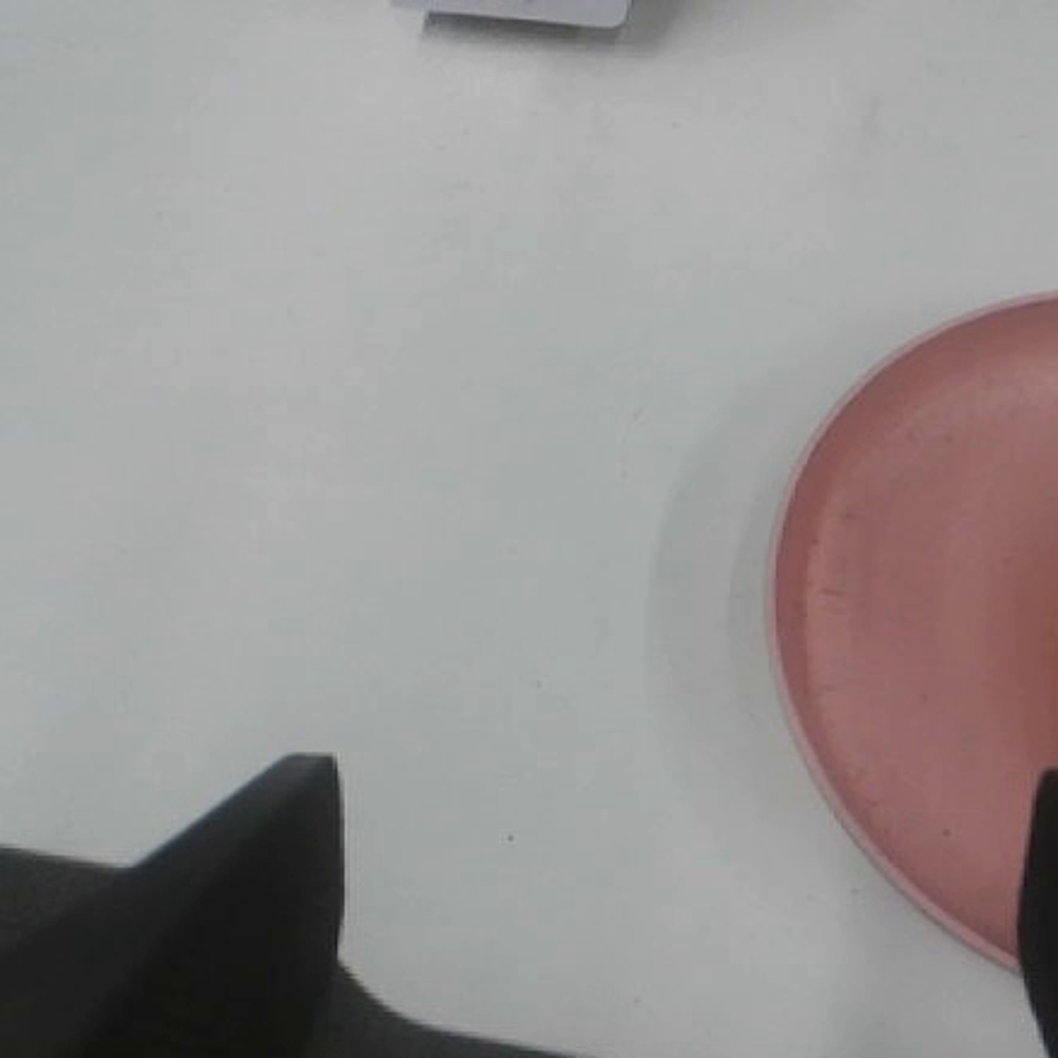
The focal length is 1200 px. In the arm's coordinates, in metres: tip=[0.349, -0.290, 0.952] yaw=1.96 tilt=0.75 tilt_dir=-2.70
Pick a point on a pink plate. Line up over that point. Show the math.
Pink plate: at (933, 606)
Where the gripper would land: (706, 947)
Offset right in the image ≈ 0.063 m
Offset up in the image ≈ 0.088 m
Image right, in the arm's axes = (cos(yaw), sin(yaw)) = (cos(1.96), sin(1.96)) = (-0.379, 0.925)
Image up, in the arm's axes = (-sin(yaw), cos(yaw)) = (-0.925, -0.379)
Move = offset right · image right + offset up · image up = 0.063 · (-0.379, 0.925) + 0.088 · (-0.925, -0.379) = (-0.105, 0.025) m
Target = tip + move = (0.349, -0.290) + (-0.105, 0.025) = (0.244, -0.265) m
Length of the move = √((-0.105)² + 0.025²) = 0.108 m
Lined up before moving (within 0.02 m)? 0.108 ≥ 0.02, so no
